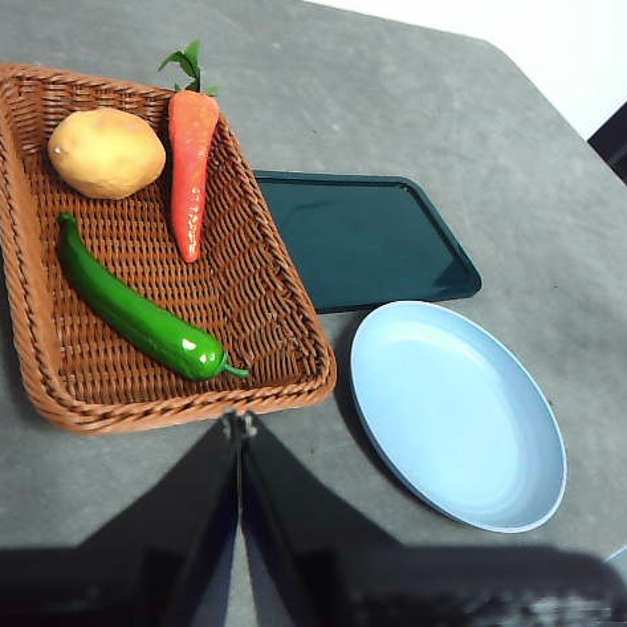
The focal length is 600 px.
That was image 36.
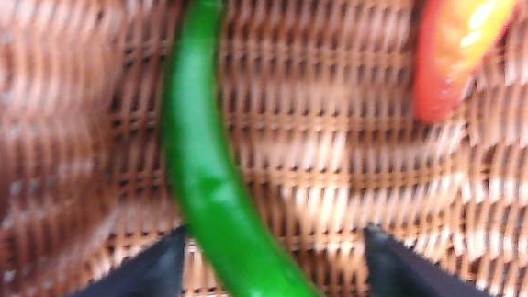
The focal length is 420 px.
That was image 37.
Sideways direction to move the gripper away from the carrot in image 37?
Left
